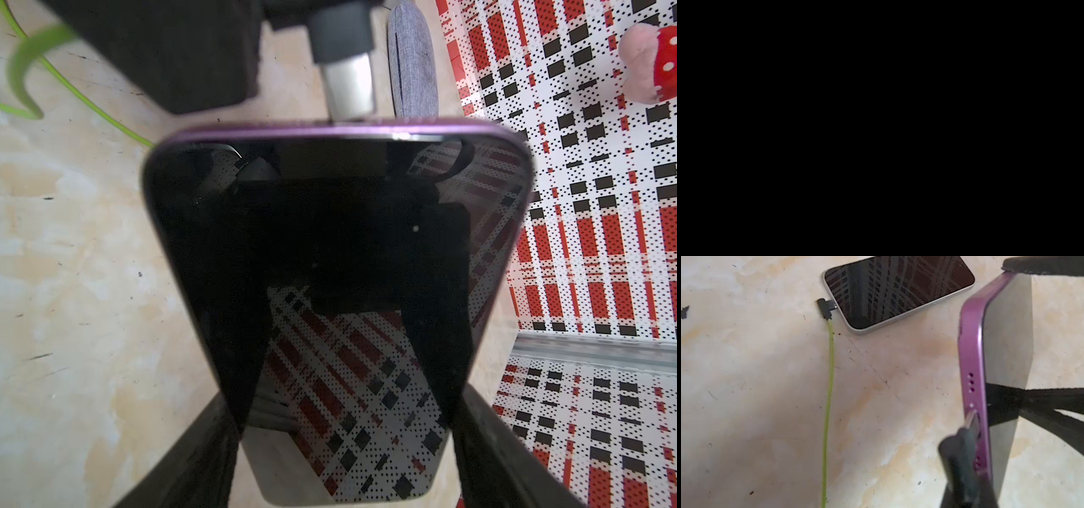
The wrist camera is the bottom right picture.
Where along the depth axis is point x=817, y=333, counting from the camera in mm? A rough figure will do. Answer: 277
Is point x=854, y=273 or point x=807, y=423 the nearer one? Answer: point x=807, y=423
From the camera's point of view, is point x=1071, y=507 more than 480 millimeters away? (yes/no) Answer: No.
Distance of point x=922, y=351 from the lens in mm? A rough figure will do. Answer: 281
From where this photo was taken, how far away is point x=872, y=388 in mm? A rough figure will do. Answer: 265
